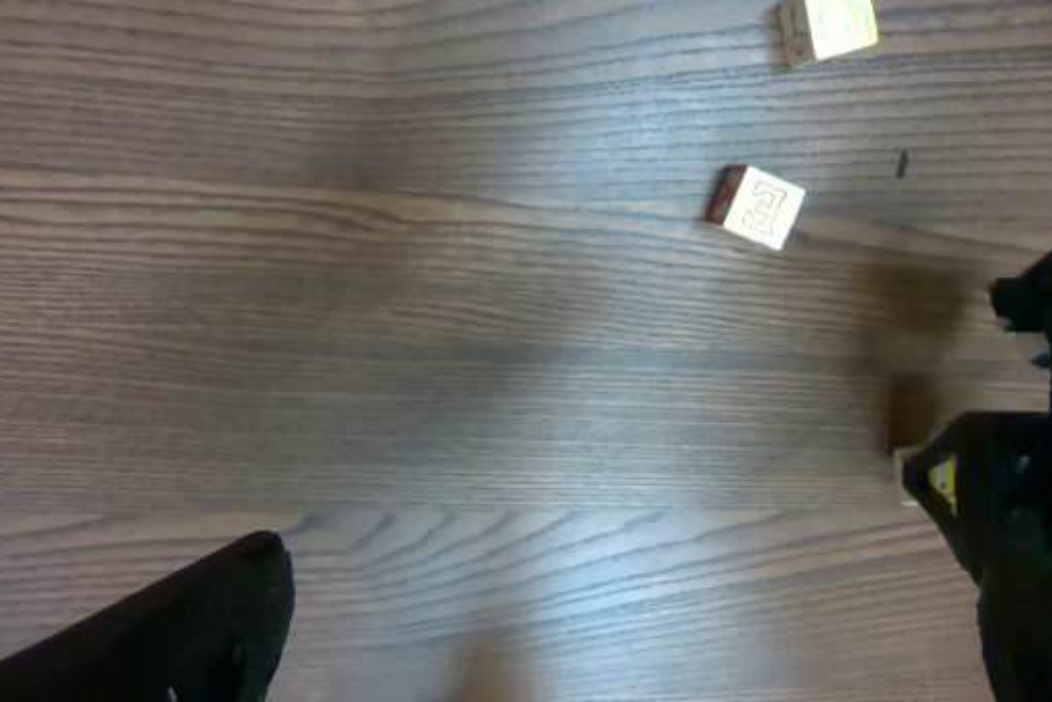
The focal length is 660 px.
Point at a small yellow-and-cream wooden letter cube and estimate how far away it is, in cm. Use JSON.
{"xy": [830, 21], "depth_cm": 28.4}
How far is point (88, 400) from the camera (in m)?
0.307
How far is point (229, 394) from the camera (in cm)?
31.6
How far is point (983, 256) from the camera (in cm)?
35.4
